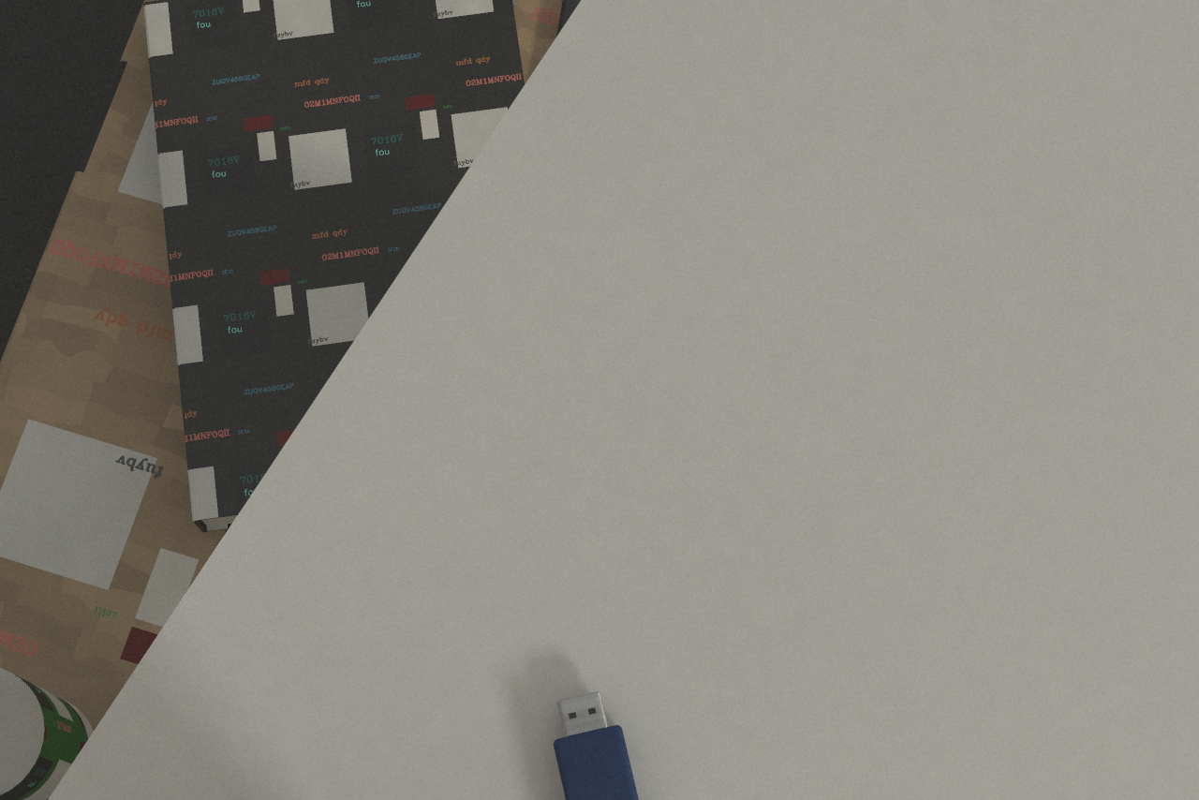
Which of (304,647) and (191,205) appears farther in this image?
(191,205)

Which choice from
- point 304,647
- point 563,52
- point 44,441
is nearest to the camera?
point 304,647

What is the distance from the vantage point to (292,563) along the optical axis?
391mm

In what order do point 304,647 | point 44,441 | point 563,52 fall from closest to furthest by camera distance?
point 304,647, point 563,52, point 44,441

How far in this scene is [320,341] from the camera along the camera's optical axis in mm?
886

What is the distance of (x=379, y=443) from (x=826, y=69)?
117 mm

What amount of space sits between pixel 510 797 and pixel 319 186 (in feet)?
1.840

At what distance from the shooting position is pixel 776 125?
41.5 cm

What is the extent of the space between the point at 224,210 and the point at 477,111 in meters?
0.119

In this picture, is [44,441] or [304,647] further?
[44,441]

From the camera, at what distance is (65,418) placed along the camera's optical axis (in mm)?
902

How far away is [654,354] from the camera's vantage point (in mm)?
402

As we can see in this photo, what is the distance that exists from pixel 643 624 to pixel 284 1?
1.975 feet

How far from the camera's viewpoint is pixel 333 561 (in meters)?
0.392

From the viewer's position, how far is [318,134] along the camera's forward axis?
0.912 metres

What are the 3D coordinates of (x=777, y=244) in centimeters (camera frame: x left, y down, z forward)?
(-3.5, -3.1, 40.9)

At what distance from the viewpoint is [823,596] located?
1.280 feet

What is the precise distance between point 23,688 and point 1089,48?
1.655ft

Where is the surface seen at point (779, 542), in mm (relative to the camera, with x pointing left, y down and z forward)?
(-34, 27, 393)

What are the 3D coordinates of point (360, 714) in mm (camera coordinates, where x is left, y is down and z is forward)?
(44, 58, 384)

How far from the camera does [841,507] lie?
0.395 meters

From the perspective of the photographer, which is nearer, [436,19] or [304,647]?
[304,647]

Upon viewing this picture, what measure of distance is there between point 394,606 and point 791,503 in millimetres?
78
